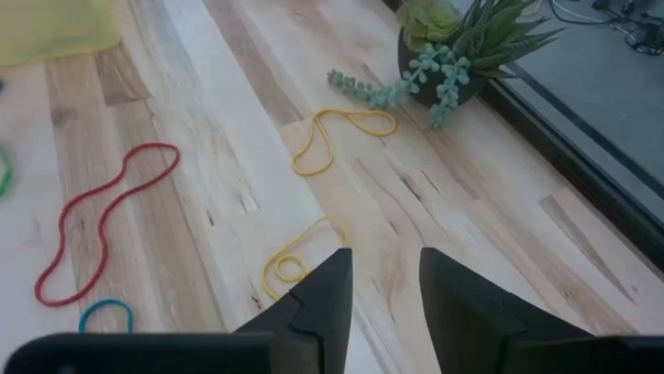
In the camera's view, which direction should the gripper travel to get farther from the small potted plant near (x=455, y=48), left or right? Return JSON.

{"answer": "left"}

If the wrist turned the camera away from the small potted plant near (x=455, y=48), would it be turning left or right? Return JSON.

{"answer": "left"}

